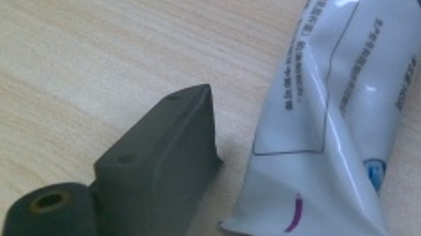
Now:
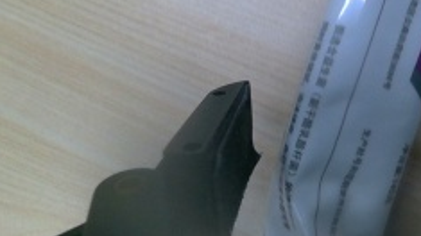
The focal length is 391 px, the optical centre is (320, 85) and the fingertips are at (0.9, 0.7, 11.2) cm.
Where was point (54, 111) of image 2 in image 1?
[39, 51]
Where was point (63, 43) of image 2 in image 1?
out of view
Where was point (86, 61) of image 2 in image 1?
[90, 9]
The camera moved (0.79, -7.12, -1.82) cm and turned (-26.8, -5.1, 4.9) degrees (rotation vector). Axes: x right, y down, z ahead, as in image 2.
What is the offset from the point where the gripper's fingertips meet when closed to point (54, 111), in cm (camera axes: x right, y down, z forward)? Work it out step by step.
Same point in image 1: (39, 51)
Lens distortion: small
With the camera's turn undone = (39, 51) rotated by (26.8, 5.1, -4.9) degrees = (43, -120)
Parallax in y = -120 - 111 = -231 px
Pixels from centre = -120 - 85 = -205 px
Depth = (focal length * move down - pixels from centre * move ahead) / parallax = (391 * (-7.12) - (-205) * (-1.82)) / (-231) = (-2783.92 - 373.1) / (-231) = -3157.02 / (-231) = 13.7 cm
Right of the camera = (x - centre x) * depth / focal length = (54 - 320) * 13.7 / 391 = -9.3 cm
Down from the camera = (y - centre y) * depth / focal length = (111 - 85) * 13.7 / 391 = 0.9 cm
Offset = (right, down, depth) - fingertips = (-9.3, 0.9, 13.7) - (0.9, 0.7, 11.2) = (-10.2, 0.2, 2.5) cm
Would the fingertips close on that exact spot? no
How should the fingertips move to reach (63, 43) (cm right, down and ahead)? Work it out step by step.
Same point in image 1: out of view, so can't triangulate
Estimated depth ≈ 13.5 cm
Right of the camera = (x - centre x) * depth / focal length = (63 - 320) * 13.5 / 391 = -8.9 cm
Down from the camera = (y - centre y) * depth / focal length = (43 - 85) * 13.5 / 391 = -1.5 cm
Offset = (right, down, depth) - fingertips = (-8.9, -1.5, 13.5) - (0.9, 0.7, 11.2) = (-9.8, -2.2, 2.3) cm
Would the fingertips close on that exact spot? no
